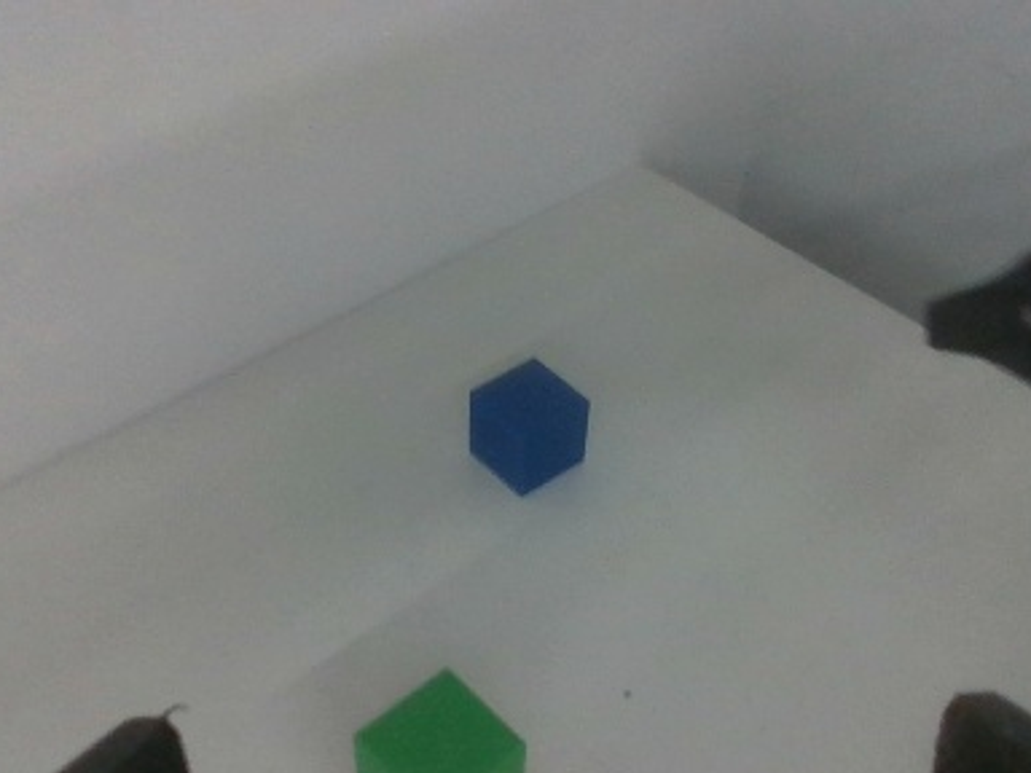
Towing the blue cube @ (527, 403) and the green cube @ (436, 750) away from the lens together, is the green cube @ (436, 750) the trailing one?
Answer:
yes
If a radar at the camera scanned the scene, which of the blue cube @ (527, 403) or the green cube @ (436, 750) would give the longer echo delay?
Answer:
the blue cube
